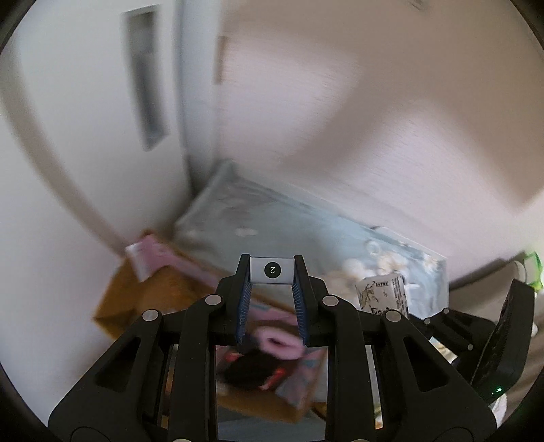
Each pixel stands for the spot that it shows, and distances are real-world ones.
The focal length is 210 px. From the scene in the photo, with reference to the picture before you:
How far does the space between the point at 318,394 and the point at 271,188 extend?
432 millimetres

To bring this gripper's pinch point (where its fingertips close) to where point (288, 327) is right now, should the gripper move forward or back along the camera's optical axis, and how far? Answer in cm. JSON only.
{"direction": "forward", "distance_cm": 17.6}

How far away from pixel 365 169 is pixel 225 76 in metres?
0.32

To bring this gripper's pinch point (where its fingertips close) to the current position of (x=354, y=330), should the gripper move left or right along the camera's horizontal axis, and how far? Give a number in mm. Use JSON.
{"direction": "right", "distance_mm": 28}

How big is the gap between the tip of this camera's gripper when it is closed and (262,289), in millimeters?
232

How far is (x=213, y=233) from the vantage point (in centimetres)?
38.9

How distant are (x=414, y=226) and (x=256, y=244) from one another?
15.31 inches

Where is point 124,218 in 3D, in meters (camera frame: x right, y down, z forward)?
(-0.235, -0.007, 0.277)

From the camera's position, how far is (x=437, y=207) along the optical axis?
367 mm

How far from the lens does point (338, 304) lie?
73 mm

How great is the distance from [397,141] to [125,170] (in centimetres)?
44.7

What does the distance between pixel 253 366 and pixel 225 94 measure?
1.551 feet

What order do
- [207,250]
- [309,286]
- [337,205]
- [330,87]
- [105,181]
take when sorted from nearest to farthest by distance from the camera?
[309,286] → [105,181] → [330,87] → [207,250] → [337,205]

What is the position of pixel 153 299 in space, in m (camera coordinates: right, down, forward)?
(-0.205, 0.135, 0.308)

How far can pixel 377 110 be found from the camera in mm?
276

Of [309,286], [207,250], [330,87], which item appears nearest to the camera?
[309,286]

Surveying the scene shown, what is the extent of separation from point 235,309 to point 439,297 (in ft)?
1.78

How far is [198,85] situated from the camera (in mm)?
300

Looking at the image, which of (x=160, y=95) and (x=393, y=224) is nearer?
(x=160, y=95)

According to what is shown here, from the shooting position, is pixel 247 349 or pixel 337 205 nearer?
pixel 247 349

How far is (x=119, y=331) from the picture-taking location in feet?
0.81

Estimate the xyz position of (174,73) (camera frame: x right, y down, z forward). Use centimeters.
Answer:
(-15.4, -23.6, 24.3)

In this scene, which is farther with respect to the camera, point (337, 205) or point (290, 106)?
point (337, 205)

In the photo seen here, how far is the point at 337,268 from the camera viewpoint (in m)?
0.39

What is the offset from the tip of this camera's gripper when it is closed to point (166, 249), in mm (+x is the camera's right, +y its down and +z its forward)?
(-167, 7, 171)

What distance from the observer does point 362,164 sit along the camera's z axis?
0.37 metres

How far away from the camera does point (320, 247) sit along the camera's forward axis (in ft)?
1.35
